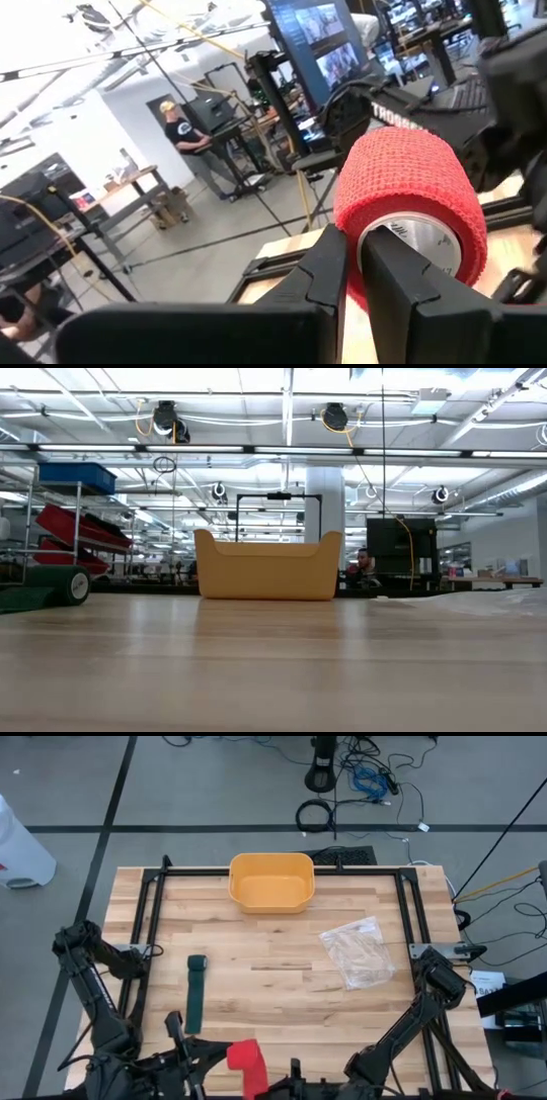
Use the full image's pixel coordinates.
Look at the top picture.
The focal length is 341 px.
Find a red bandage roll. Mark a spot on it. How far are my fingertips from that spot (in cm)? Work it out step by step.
Where the fingertips would meet: pixel (357, 238), depth: about 11.0 cm
Red bandage roll: pixel (407, 197), depth: about 9.3 cm
Ahead = object depth - fingertip depth = 9.3 - 11.0 = -1.7 cm
Right of the fingertips: about 1.3 cm
Down from the fingertips: about -1.4 cm
Total distance = sqrt(ahead^2 + right^2 + down^2) = sqrt((-1.7)^2 + 1.3^2 + (-1.4)^2) = 2.6 cm
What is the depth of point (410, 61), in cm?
341.4
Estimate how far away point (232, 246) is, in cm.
344.5
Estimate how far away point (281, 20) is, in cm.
97.1
